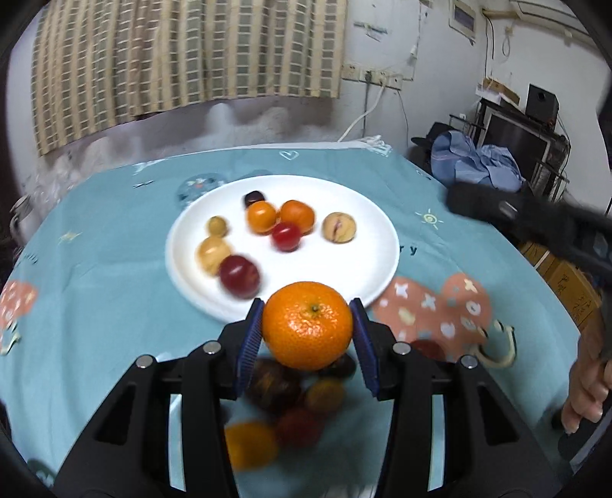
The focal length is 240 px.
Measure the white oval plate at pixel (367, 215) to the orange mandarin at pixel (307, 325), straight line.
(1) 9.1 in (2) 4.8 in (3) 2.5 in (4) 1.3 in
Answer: 1
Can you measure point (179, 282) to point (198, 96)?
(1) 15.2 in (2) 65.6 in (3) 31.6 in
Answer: 3
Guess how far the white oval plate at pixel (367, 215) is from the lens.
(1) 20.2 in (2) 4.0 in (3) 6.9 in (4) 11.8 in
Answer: 4
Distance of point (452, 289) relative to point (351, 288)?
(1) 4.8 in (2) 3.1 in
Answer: 1
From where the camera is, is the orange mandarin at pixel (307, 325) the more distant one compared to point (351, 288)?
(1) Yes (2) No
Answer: 2
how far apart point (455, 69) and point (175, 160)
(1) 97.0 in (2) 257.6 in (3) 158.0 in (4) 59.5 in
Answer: 4
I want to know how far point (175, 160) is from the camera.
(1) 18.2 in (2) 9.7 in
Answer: 1
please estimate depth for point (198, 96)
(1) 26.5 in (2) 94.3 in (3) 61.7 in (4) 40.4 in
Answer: 1
